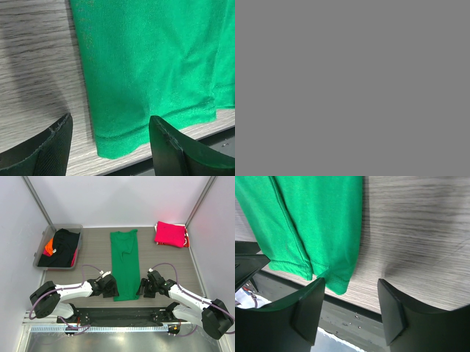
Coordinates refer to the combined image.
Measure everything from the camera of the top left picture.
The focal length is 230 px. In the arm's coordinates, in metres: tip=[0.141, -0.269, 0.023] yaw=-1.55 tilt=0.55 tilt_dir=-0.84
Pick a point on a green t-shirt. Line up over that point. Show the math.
Green t-shirt: pixel (162, 28)
Where the gripper would land: (111, 117)
Offset right in the picture ≈ 0.038 m
Offset up in the picture ≈ 0.055 m
Picture right, in the arm's axes = (cos(yaw), sin(yaw)) = (cos(-1.55), sin(-1.55)) = (0.021, -1.000)
Picture up, in the arm's axes = (-sin(yaw), cos(yaw)) = (1.000, 0.021)
Move = offset right · picture right + offset up · picture up = 0.038 · (0.021, -1.000) + 0.055 · (1.000, 0.021) = (0.056, -0.037) m
New position = tip + move = (0.141, -0.269) + (0.056, -0.037) = (0.197, -0.306) m
Length of the move = √(0.056² + (-0.037)²) = 0.067 m
Lined up before the move (within 0.02 m)? 0.067 ≥ 0.02, so no
